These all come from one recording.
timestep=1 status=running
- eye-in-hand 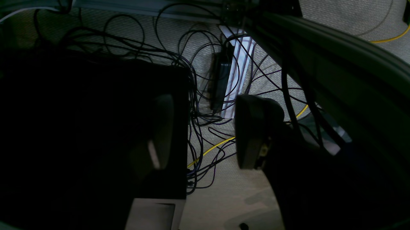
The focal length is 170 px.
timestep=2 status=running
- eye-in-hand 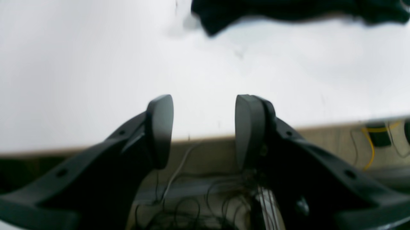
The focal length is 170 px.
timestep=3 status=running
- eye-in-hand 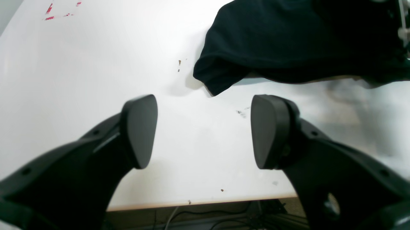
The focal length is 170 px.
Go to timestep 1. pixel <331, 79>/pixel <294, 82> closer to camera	pixel <331, 79>
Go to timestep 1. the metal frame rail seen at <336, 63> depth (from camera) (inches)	6.9
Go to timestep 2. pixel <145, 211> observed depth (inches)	35.0
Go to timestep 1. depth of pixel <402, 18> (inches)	25.3
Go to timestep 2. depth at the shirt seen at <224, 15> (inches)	8.5
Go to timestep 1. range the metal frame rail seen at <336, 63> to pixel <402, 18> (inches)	33.0
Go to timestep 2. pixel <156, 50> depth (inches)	9.2
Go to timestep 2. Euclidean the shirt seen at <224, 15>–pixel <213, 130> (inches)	5.7
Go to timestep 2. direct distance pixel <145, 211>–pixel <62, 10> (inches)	35.6
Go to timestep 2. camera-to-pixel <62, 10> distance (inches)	10.8
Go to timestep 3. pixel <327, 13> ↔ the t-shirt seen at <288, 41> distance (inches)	2.9
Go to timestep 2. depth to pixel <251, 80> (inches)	8.2
